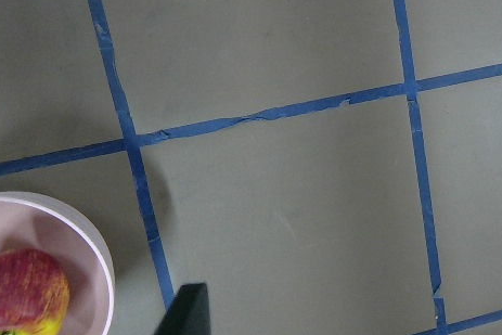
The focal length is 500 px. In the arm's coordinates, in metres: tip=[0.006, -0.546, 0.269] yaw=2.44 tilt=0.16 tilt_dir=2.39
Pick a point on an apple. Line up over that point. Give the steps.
Apple: pixel (18, 284)
Going straight down, the gripper lands at: (285, 149)
Gap right in the picture ≈ -0.192 m
Gap up in the picture ≈ -0.078 m
Picture right, in the arm's axes = (cos(yaw), sin(yaw)) = (cos(2.44), sin(2.44)) = (-0.764, 0.645)
Picture up, in the arm's axes = (-sin(yaw), cos(yaw)) = (-0.645, -0.764)
Move = gap right * picture right + gap up * picture up = -0.192 * (-0.764, 0.645) + (-0.078) * (-0.645, -0.764) = (0.197, -0.064) m
New position = tip + move = (0.006, -0.546) + (0.197, -0.064) = (0.203, -0.610) m
Length of the move = sqrt(0.197^2 + (-0.064)^2) = 0.207 m
Lined up already (within 0.02 m)? 0.207 >= 0.02, so no
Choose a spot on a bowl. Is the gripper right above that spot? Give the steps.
Bowl: pixel (9, 219)
Going straight down, the gripper lands at: (285, 149)
Gap right in the picture ≈ -0.216 m
Gap up in the picture ≈ -0.046 m
Picture right, in the arm's axes = (cos(yaw), sin(yaw)) = (cos(2.44), sin(2.44)) = (-0.764, 0.645)
Picture up, in the arm's axes = (-sin(yaw), cos(yaw)) = (-0.645, -0.764)
Move = gap right * picture right + gap up * picture up = -0.216 * (-0.764, 0.645) + (-0.046) * (-0.645, -0.764) = (0.195, -0.104) m
New position = tip + move = (0.006, -0.546) + (0.195, -0.104) = (0.201, -0.650) m
Length of the move = sqrt(0.195^2 + (-0.104)^2) = 0.221 m
Lined up (within 0.02 m)? 0.221 >= 0.02, so no
